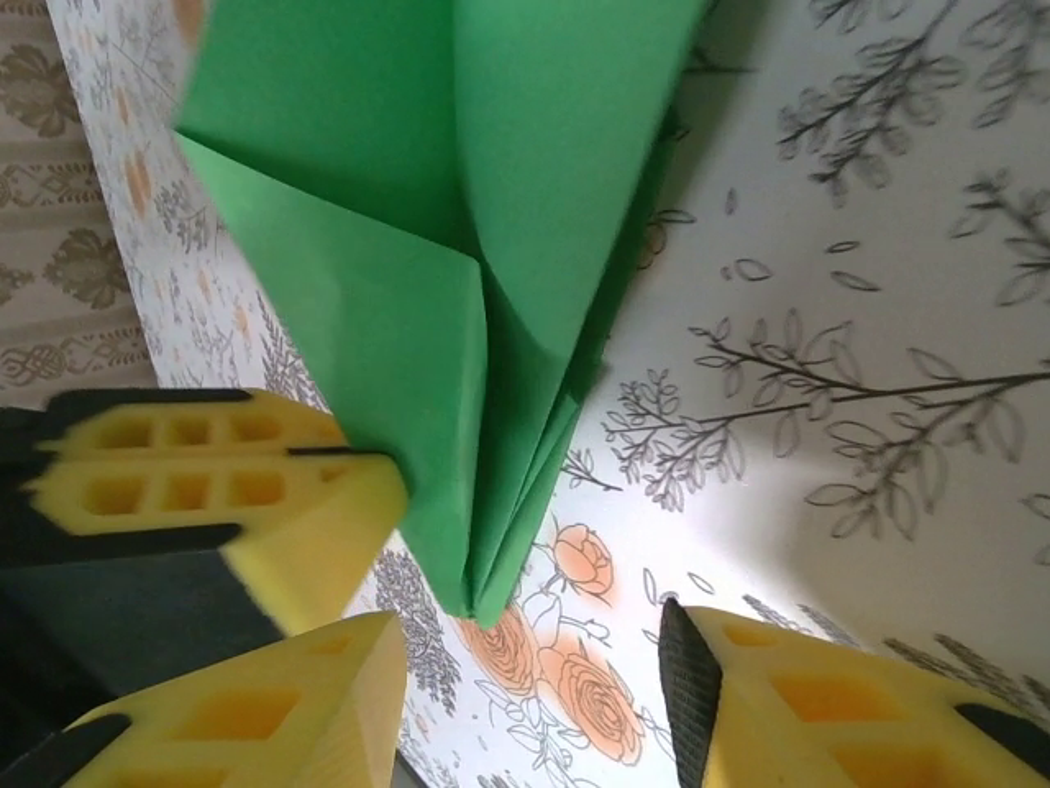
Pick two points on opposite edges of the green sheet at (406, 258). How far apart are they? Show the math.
Real span: about 6.8 cm
Opposite edges: (217, 205), (613, 317)
Span in pixels = sqrt((613 - 217)^2 + (317 - 205)^2) = 412 px
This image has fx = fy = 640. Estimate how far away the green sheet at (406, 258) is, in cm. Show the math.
Depth = focal length * real span / span in pixels = 640 * 6.8 / 412 = 10.6 cm
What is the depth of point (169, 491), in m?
0.117
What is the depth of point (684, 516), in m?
0.111
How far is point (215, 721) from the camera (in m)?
0.067
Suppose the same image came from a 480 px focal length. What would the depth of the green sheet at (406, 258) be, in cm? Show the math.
Depth = focal length * real span / span in pixels = 480 * 6.8 / 412 = 7.9 cm
